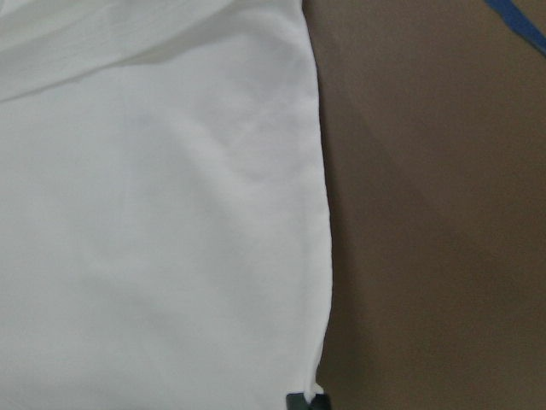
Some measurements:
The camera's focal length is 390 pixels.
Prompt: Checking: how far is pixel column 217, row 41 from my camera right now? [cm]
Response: It's about 25.2 centimetres away.

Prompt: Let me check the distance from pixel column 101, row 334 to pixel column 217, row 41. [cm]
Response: Best guess: 20.5 centimetres.

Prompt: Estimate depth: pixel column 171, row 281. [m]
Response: That's 0.249 metres.

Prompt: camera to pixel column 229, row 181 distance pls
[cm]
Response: Estimated at 24.2 centimetres.

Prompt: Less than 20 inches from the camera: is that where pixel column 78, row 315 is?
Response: yes

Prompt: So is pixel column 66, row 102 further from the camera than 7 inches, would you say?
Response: yes

